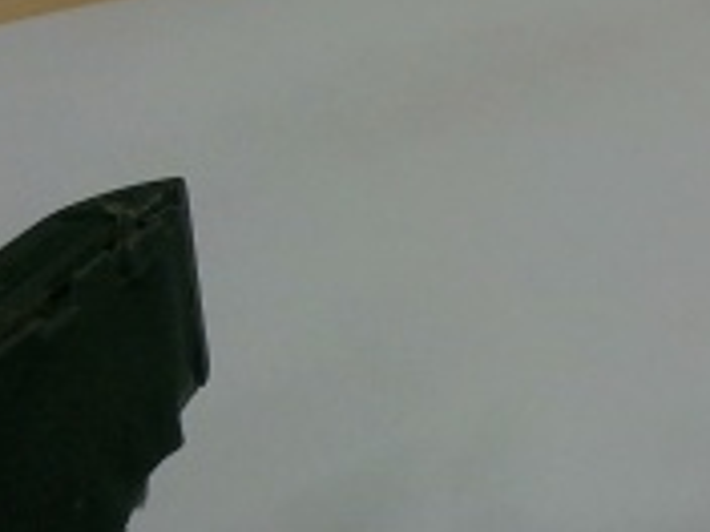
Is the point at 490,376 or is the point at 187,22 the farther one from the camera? The point at 187,22
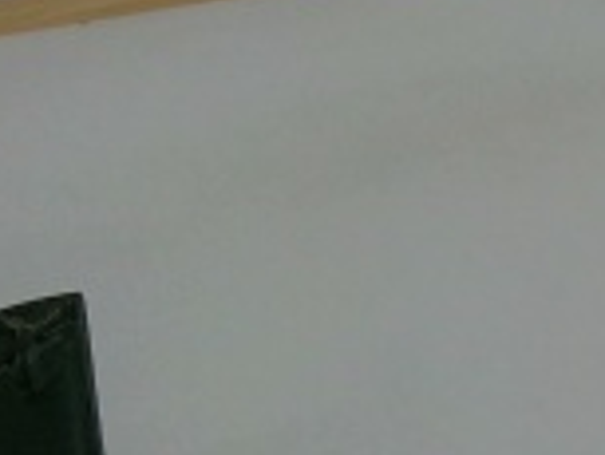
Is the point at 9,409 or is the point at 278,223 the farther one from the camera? The point at 278,223
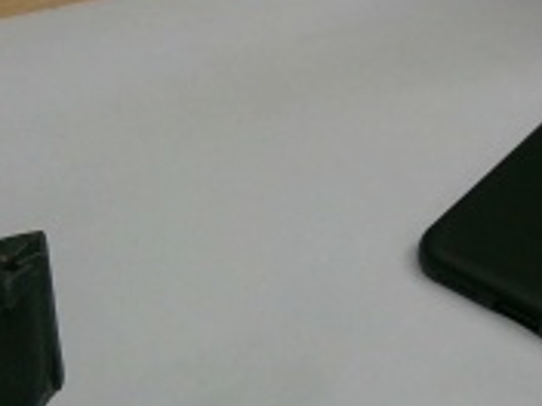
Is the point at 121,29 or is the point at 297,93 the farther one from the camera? The point at 121,29
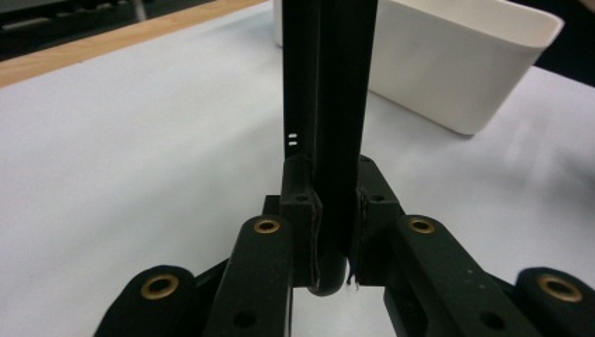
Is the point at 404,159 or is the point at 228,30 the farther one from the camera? The point at 228,30
